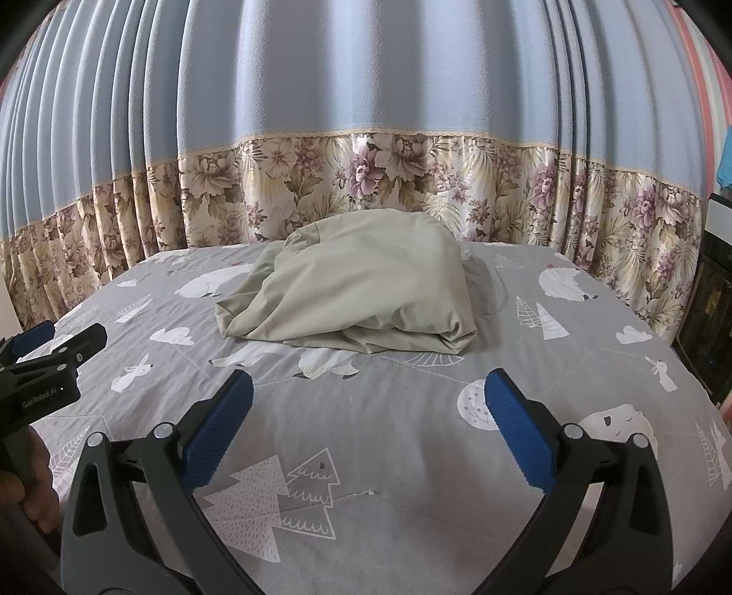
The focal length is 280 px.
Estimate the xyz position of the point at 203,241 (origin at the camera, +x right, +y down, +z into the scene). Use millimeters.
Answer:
(-444, -140, 672)

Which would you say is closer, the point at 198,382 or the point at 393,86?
the point at 198,382

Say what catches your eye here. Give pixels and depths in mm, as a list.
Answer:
- blue floral-hemmed curtain (366, 115): 537 mm
- grey animal-print bed cover (388, 434): 179 mm

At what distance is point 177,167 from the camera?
1.984 feet

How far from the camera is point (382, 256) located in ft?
0.897

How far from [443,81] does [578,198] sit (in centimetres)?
44.6

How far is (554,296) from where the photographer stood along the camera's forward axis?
0.344 meters

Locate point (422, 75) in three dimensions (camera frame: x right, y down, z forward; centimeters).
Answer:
(13.4, -52.0, 52.0)

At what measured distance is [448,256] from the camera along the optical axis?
28.4 centimetres

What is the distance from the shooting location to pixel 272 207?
60.2 cm

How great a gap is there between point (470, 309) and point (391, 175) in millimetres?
479

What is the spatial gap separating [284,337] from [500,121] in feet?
2.179

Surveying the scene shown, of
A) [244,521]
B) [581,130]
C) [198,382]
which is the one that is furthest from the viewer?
[581,130]

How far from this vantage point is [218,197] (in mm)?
656

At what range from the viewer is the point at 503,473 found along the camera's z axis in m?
0.139

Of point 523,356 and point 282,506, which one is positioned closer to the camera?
point 282,506

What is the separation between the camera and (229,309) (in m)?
0.305

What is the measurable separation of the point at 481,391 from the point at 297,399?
0.490 ft
